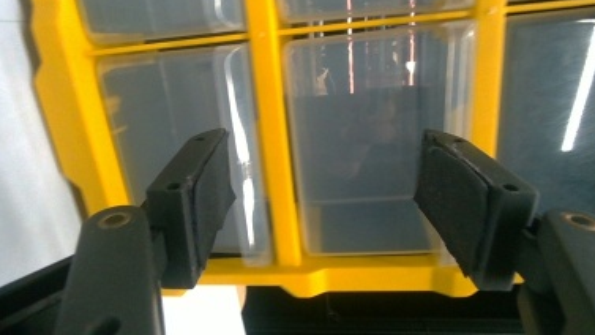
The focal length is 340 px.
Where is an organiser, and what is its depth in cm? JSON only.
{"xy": [379, 82], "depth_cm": 15.6}
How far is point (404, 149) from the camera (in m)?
0.162
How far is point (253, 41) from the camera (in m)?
0.151
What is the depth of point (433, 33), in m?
0.145
